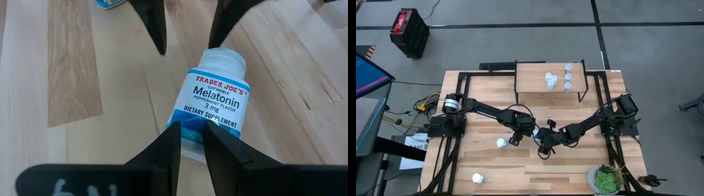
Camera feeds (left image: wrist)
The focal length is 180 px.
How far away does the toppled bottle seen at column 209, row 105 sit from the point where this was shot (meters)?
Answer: 0.116 m
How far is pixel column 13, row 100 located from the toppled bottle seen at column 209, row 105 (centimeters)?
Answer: 17.4 cm
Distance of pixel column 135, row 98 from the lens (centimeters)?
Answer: 16.2 cm
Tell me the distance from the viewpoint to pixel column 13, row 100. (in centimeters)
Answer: 16.1 cm
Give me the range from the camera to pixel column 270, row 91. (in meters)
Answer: 0.166 m
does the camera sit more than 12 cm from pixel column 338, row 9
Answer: Yes
